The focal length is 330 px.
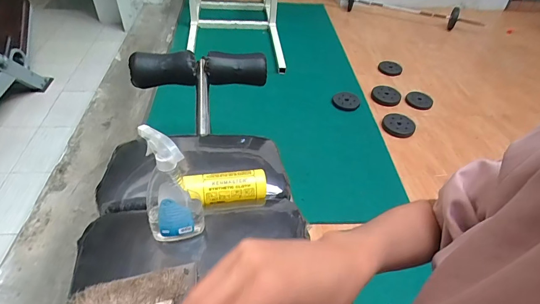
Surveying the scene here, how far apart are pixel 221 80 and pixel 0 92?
5.583 ft

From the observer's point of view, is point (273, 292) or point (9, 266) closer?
point (273, 292)

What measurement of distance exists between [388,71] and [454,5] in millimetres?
675

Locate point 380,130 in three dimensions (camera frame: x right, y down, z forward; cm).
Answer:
(59.9, -11.7, 179.4)

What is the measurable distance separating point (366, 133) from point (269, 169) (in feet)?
3.224

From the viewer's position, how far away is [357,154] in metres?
1.661

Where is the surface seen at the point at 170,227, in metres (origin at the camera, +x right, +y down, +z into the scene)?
(-0.181, 0.138, 0.604)

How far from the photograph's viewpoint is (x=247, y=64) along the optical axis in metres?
1.201

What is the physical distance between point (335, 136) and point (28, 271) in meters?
1.415

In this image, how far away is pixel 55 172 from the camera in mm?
1505

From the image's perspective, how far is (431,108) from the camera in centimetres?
187.8

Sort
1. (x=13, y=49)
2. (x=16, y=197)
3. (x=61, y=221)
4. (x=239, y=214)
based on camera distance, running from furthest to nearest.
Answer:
(x=13, y=49)
(x=16, y=197)
(x=61, y=221)
(x=239, y=214)

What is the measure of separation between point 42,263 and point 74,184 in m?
0.394

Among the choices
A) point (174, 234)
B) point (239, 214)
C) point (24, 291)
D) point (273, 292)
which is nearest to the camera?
point (273, 292)

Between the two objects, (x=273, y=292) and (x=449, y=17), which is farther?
(x=449, y=17)

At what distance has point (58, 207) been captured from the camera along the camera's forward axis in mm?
1383

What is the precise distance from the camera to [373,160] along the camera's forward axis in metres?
1.665

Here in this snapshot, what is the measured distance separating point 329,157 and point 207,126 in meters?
0.750

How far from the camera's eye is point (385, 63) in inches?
83.69

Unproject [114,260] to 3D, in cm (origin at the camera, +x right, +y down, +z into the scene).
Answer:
(-29.7, 20.8, 63.2)

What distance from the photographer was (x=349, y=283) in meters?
0.214

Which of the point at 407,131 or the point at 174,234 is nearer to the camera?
the point at 174,234

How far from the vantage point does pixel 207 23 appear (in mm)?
2643
